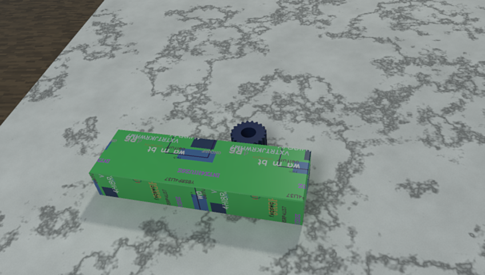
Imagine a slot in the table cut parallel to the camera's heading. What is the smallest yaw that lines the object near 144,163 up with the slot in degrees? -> about 73°
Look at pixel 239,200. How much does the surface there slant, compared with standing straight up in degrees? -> about 0°
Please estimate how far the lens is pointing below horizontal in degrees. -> about 43°
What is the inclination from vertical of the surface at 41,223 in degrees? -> about 90°
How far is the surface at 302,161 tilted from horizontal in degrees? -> about 0°
